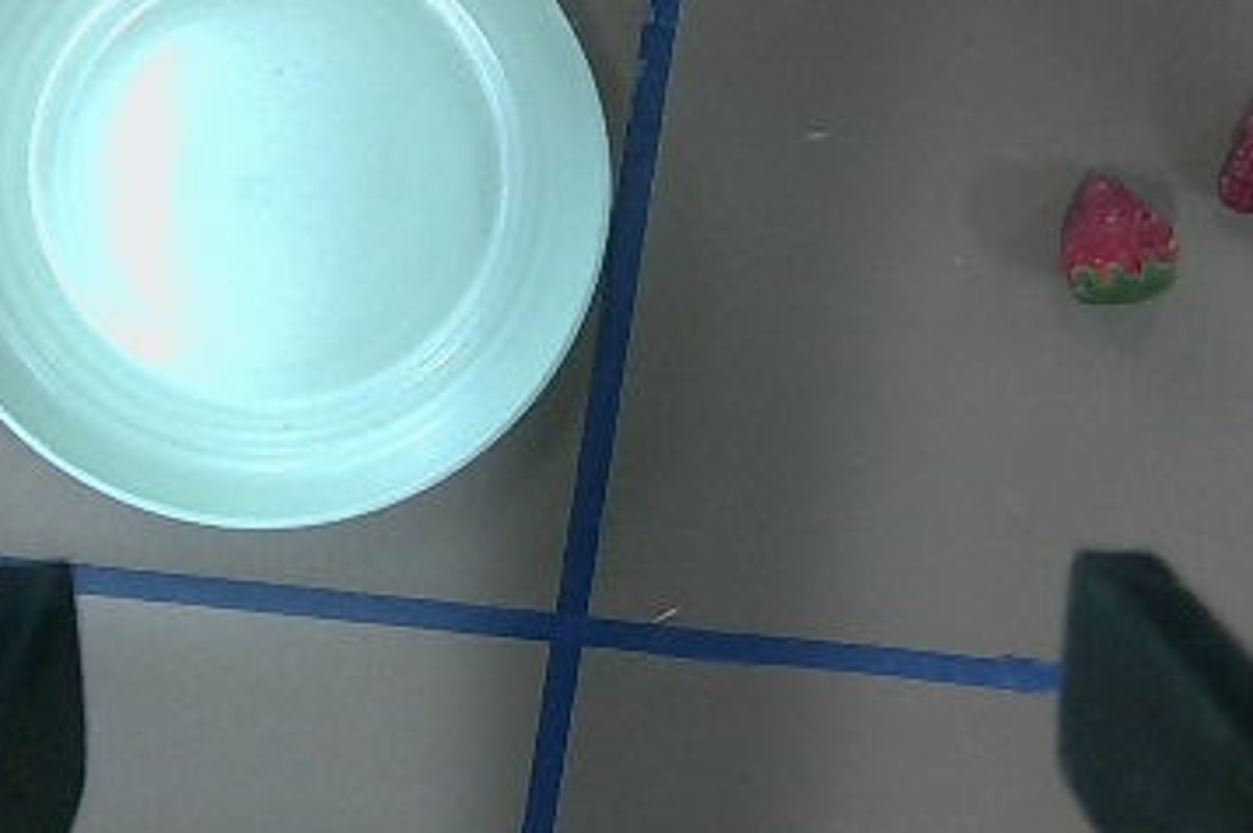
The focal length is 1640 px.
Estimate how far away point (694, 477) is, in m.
0.500
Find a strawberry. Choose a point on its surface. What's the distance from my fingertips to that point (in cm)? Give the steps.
Where the fingertips would meet: at (568, 592), depth ≈ 15.9 cm
Strawberry: at (1118, 243), depth ≈ 46.0 cm
Ahead = object depth - fingertip depth = 46.0 - 15.9 = 30.1 cm
Right of the fingertips ≈ 17.6 cm
Down from the fingertips ≈ -2.5 cm
Distance = sqrt(ahead^2 + right^2 + down^2) = sqrt(30.1^2 + 17.6^2 + (-2.5)^2) = 35.0 cm
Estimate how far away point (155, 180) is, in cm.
47.0
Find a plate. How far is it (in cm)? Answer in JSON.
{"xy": [257, 148], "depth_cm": 46.9}
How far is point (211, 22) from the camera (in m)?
0.461
